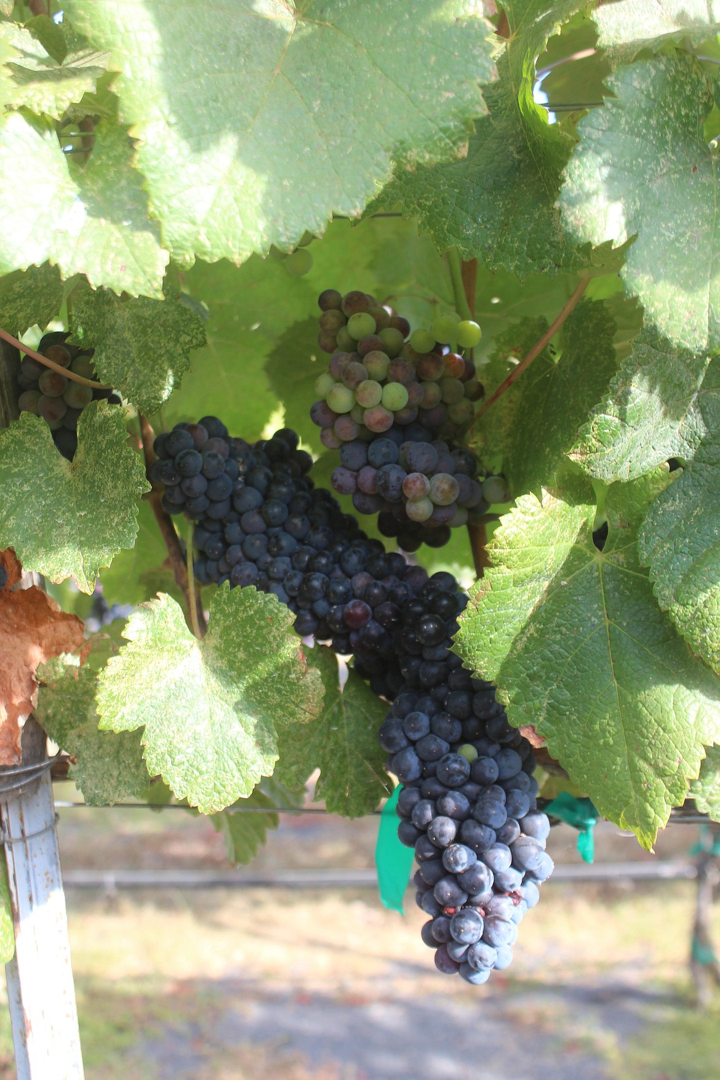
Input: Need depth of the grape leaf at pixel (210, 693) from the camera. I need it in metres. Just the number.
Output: 0.494
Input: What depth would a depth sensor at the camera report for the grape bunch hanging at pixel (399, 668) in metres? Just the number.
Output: 0.540
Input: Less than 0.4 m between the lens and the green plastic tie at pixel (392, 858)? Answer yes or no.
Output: no
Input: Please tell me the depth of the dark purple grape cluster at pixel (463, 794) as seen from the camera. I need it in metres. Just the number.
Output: 0.491
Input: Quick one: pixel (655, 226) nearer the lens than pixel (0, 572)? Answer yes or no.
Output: yes
